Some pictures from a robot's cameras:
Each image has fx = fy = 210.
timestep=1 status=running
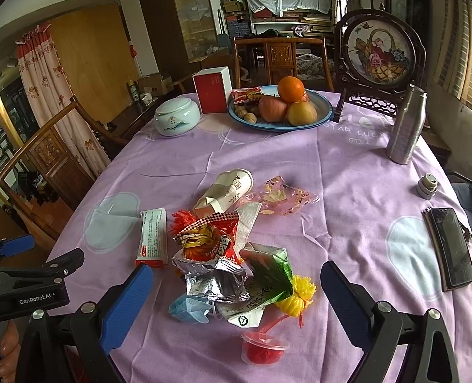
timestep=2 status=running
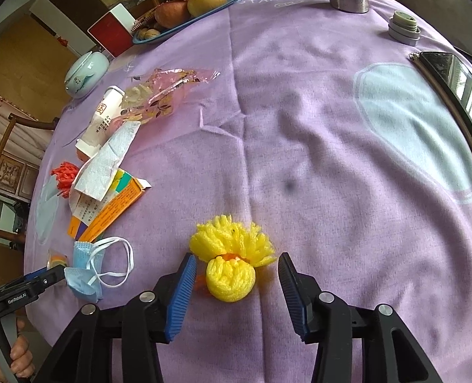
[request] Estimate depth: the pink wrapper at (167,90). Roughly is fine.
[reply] ~7 in
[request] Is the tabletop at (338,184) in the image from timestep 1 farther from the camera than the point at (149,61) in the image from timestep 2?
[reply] Yes
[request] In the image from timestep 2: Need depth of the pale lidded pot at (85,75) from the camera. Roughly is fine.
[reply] ~13 in
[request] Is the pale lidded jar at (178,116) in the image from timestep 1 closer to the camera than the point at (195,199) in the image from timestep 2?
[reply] No
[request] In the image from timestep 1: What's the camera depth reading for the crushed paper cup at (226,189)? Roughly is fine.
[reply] ~12 in
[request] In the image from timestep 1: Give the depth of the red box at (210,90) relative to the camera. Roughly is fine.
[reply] ~23 in
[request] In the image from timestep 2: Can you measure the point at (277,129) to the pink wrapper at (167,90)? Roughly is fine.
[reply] ~5 in
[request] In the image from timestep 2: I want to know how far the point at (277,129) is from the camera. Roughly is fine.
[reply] ~6 in
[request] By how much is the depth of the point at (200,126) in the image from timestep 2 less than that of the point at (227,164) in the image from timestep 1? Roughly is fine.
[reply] 10 in
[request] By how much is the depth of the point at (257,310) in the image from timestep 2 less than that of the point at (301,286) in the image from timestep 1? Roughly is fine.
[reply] 3 in
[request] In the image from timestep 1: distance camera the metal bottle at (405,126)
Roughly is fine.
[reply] ~13 in
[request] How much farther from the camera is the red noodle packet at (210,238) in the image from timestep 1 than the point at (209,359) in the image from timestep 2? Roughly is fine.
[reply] 5 in
